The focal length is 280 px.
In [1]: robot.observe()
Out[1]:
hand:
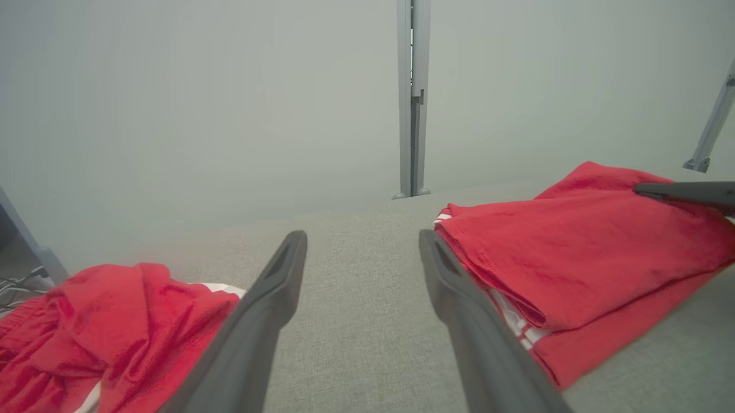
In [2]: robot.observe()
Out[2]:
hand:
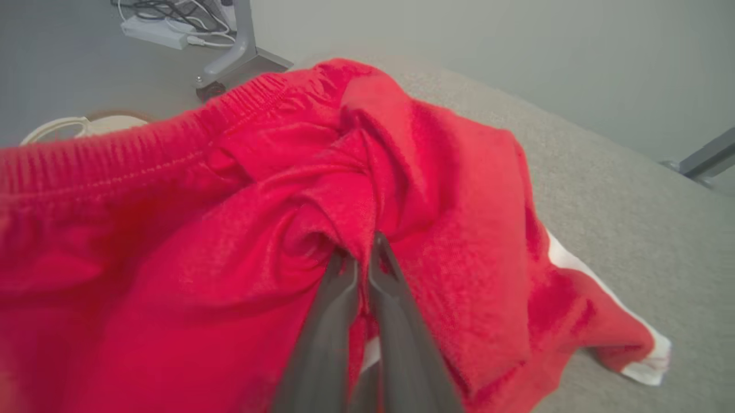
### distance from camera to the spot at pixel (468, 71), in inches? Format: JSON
{"value_in": 20.7}

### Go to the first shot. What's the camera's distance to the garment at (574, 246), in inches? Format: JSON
{"value_in": 9.6}

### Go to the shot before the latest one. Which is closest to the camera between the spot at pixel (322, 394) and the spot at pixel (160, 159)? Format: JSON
{"value": "spot at pixel (322, 394)"}

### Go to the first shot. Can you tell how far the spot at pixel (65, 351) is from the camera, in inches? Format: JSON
{"value_in": 7.2}

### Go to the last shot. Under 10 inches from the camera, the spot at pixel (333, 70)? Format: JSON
{"value": true}

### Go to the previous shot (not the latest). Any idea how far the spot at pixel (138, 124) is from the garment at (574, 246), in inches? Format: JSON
{"value_in": 31.1}

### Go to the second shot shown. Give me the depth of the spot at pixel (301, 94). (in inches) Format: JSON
{"value_in": 5.4}

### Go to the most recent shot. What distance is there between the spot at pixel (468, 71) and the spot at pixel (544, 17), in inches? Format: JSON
{"value_in": 5.5}

